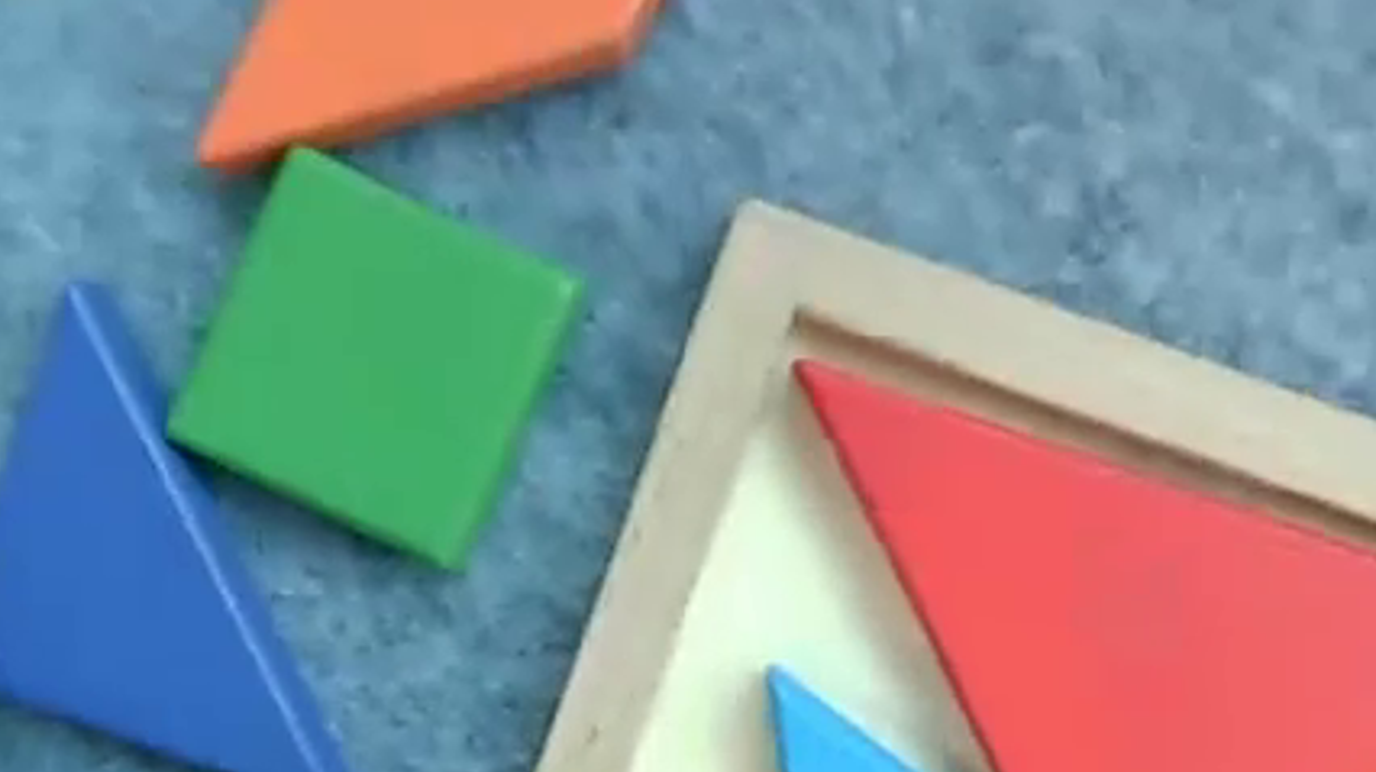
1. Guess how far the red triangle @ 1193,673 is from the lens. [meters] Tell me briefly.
Looks like 0.153 m.
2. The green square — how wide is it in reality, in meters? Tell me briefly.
The green square: about 0.034 m.
